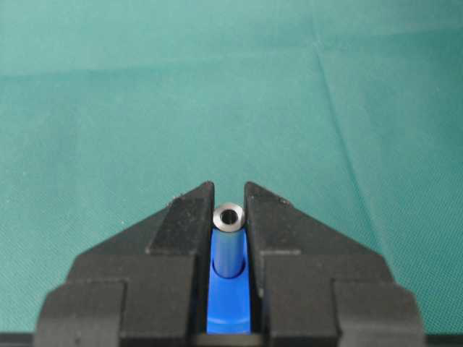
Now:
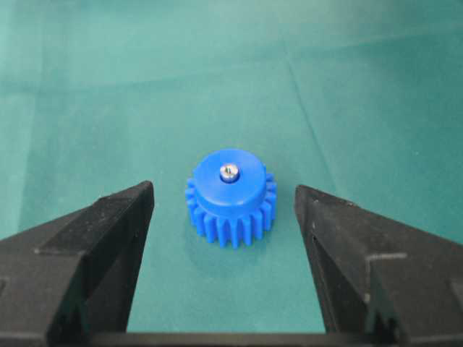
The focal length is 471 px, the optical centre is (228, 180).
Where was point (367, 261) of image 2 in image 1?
on the gripper
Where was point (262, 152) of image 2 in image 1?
hidden
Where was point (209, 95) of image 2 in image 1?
[201, 95]
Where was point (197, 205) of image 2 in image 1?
hidden
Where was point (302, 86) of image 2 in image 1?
[334, 89]
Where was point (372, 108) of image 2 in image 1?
[434, 132]
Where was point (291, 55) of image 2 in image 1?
[322, 40]
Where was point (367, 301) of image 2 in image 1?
on the gripper
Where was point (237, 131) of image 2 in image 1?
[238, 155]
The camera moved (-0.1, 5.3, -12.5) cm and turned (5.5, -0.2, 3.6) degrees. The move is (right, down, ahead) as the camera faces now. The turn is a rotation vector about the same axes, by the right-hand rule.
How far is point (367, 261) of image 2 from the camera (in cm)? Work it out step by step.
Same point in image 1: it moves with the camera, so can't triangulate
Estimated depth: about 9.9 cm
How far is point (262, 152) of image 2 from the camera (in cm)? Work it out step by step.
Same point in image 1: hidden, so can't triangulate
Estimated depth: about 38.5 cm
